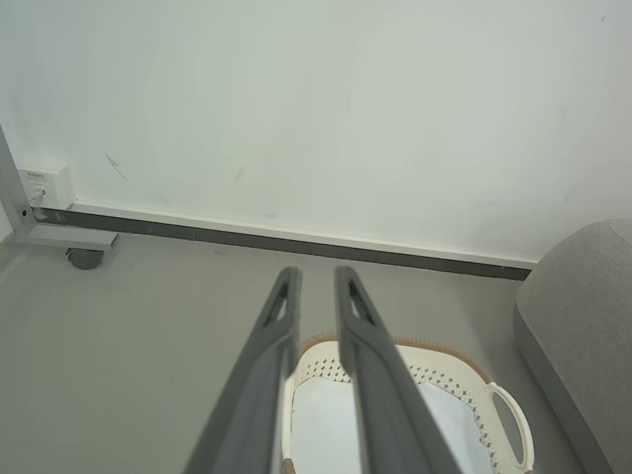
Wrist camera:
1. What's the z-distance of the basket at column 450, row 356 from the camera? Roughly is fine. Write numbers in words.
Fifty centimetres.
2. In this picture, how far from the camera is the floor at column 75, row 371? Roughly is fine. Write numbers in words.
Fifty-two centimetres.
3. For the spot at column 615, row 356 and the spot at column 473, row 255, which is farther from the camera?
The spot at column 473, row 255.
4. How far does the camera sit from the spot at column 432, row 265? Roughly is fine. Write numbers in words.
Eighty-nine centimetres.
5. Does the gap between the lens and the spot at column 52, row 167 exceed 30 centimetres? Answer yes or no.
Yes.
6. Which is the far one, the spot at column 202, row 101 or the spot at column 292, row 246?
The spot at column 292, row 246.
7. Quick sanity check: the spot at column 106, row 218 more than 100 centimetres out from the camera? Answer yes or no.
No.
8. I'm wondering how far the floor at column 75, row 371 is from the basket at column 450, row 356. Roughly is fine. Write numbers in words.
Sixty centimetres.
